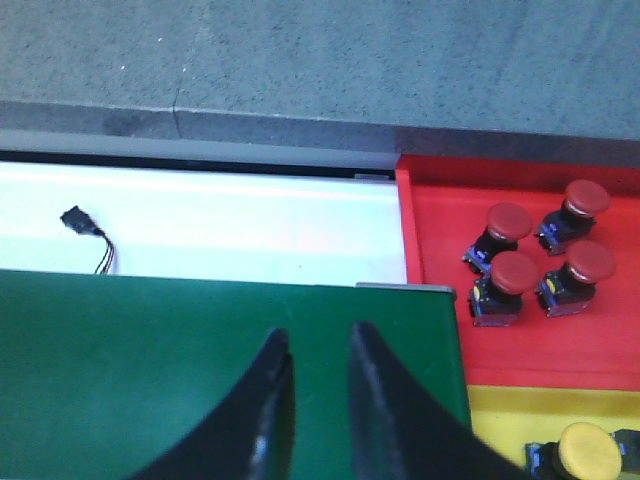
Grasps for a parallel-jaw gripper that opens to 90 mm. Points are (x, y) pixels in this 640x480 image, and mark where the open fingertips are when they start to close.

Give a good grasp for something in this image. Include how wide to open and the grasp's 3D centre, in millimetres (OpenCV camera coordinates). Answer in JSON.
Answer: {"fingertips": [[470, 270], [536, 309]], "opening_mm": 58, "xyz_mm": [147, 50, 404]}

